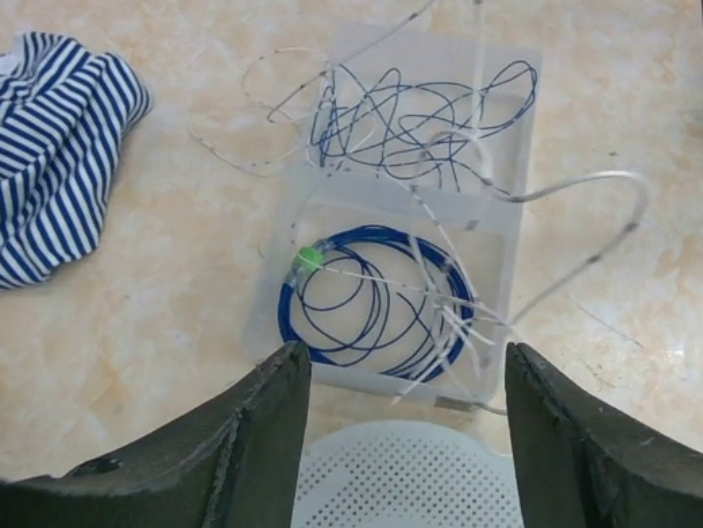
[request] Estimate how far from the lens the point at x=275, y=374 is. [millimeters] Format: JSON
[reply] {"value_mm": 118}
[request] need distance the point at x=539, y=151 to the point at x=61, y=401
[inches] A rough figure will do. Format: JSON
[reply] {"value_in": 17}
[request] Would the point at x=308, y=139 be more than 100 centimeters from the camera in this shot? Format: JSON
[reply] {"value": false}
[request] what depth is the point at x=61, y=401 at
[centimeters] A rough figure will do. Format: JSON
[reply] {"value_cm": 44}
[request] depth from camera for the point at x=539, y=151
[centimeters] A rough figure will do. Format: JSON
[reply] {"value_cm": 49}
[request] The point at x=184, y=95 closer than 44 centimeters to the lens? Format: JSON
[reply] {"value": false}
